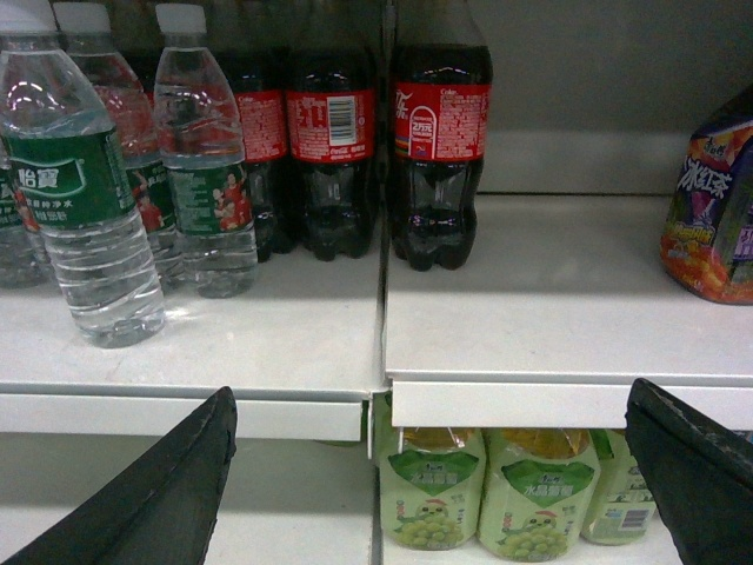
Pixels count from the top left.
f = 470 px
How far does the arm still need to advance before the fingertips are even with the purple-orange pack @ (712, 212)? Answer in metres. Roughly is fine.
0.28
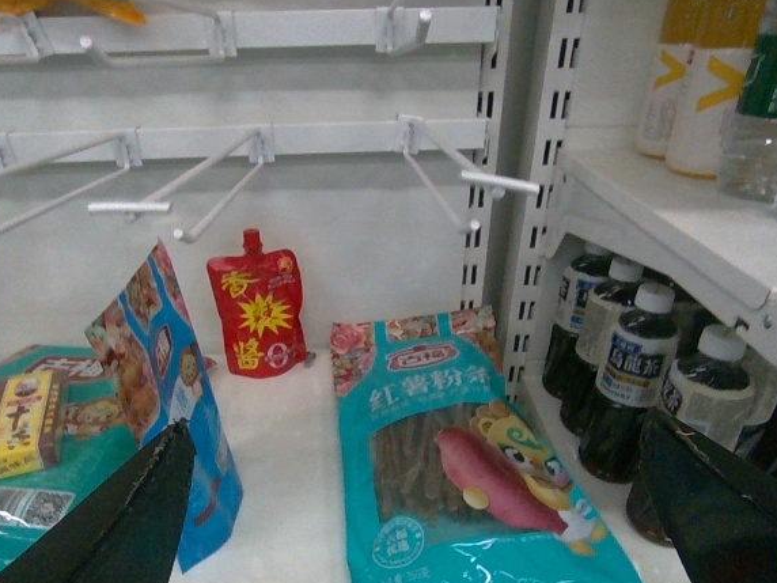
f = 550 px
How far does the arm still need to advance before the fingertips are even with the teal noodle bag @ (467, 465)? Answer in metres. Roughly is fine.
0.25
